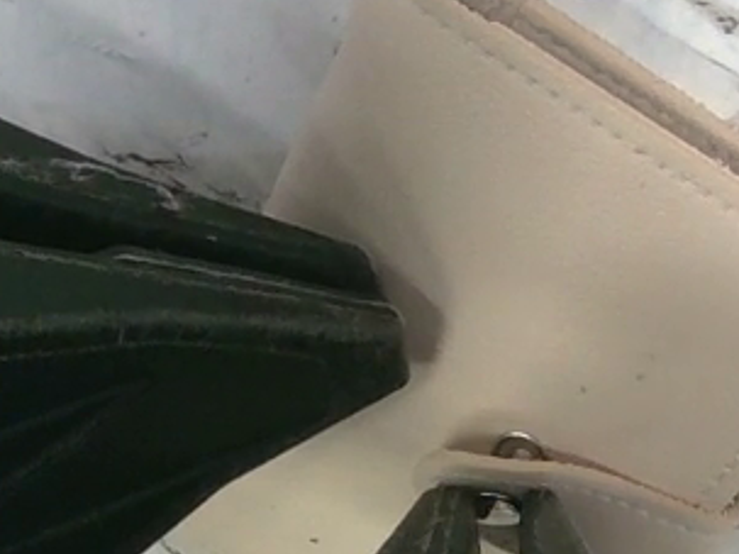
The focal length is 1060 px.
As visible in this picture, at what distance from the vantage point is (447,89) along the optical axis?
0.134m

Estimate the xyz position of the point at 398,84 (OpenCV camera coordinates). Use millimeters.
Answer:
(4, -24, 137)

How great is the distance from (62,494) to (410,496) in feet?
0.180

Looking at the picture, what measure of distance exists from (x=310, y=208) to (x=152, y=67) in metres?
0.039

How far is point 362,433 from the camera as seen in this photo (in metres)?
0.159

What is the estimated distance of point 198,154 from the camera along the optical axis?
0.172 meters

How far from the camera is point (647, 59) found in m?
0.135

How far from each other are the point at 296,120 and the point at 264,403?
0.050 metres

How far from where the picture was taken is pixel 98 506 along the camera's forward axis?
129mm

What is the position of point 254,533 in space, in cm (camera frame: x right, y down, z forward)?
(-1.8, 4.2, 17.5)

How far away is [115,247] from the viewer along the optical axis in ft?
0.394

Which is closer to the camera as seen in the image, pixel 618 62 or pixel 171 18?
pixel 618 62

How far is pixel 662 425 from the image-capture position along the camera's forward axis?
0.446 ft

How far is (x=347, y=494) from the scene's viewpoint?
0.165m

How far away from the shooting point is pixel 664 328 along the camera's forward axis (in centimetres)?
13.1

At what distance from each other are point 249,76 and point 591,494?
7.8 centimetres

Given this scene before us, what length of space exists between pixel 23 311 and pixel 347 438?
6.8cm

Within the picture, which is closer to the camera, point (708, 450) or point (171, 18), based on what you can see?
point (708, 450)

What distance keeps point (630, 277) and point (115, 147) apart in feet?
0.292

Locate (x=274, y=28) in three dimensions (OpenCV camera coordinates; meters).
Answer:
(-0.013, -0.035, 0.158)
